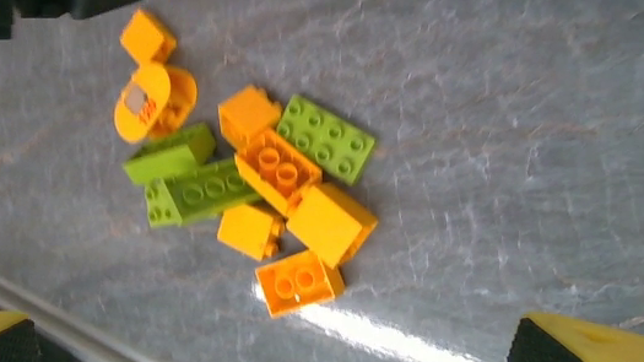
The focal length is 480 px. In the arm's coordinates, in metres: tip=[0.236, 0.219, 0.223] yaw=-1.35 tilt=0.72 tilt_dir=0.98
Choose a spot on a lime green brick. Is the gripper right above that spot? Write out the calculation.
Lime green brick: at (185, 199)
Going straight down, the gripper lands at: (461, 229)
Gap right in the image ≈ -0.156 m
Gap up in the image ≈ 0.017 m
Image right, in the arm's axes = (cos(yaw), sin(yaw)) = (cos(-1.35), sin(-1.35)) = (0.219, -0.976)
Image up, in the arm's axes = (-sin(yaw), cos(yaw)) = (0.976, 0.219)
Move = gap right * image right + gap up * image up = -0.156 * (0.219, -0.976) + 0.017 * (0.976, 0.219) = (-0.018, 0.156) m
New position = tip + move = (0.236, 0.219) + (-0.018, 0.156) = (0.218, 0.375) m
Distance to move = sqrt((-0.018)^2 + 0.156^2) = 0.157 m
Lined up (within 0.02 m)? 0.157 >= 0.02, so no
